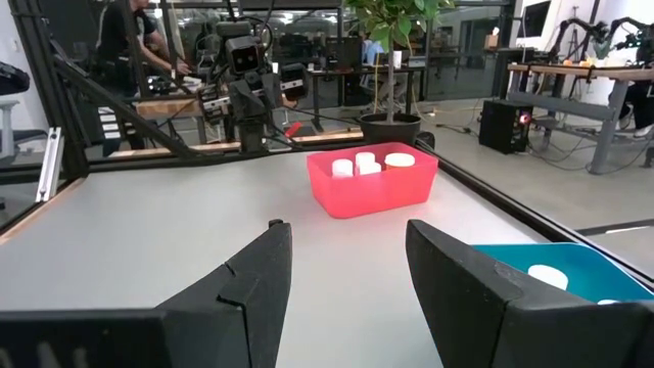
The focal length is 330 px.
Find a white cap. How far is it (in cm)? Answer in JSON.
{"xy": [341, 165], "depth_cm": 51.7}
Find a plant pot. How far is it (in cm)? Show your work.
Position in the image: (382, 132)
Opposite edges: (360, 127), (418, 130)
Span in pixels = √((418 − 360)² + (130 − 127)²) = 58 px
Physical span ≈ 10.7 cm
Distance = focal length × physical span / span in pixels = 330 × 10.7 / 58 = 60.9 cm
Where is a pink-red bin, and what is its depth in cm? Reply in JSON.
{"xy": [358, 195], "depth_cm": 46.6}
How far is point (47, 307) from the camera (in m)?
0.329
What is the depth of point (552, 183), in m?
2.566
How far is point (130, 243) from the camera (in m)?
0.436
